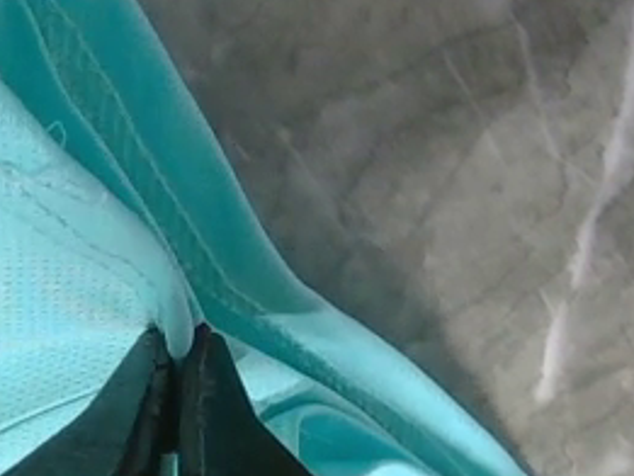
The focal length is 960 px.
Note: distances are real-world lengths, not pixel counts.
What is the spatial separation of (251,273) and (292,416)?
0.031 meters

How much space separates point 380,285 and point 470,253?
0.016m

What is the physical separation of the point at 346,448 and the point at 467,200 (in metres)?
0.055

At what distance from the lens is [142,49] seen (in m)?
0.137

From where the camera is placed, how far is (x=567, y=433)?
7.65 inches

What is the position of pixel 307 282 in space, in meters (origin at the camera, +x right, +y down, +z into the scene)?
(-0.002, 0.008, 0.168)

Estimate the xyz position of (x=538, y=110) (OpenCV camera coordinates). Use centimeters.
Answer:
(3.3, -1.9, 14.9)

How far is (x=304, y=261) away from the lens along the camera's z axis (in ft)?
0.540

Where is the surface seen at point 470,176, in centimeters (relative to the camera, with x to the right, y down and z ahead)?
(2.4, -1.0, 15.6)

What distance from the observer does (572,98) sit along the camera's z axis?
148 millimetres

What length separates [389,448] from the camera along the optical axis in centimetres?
18.3

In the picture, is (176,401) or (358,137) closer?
(176,401)

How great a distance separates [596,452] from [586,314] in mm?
38

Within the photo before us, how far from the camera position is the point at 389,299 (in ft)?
0.561

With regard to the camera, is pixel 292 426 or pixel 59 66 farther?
pixel 292 426

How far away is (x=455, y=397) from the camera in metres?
0.187

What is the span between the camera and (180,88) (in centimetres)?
14.1

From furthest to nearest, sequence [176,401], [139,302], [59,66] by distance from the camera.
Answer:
[139,302] > [59,66] > [176,401]

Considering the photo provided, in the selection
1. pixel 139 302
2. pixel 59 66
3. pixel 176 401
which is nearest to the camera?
pixel 176 401

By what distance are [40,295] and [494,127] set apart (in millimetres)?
80

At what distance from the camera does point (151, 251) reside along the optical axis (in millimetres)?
152

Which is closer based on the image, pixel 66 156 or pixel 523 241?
pixel 66 156

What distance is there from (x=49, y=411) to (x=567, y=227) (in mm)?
99
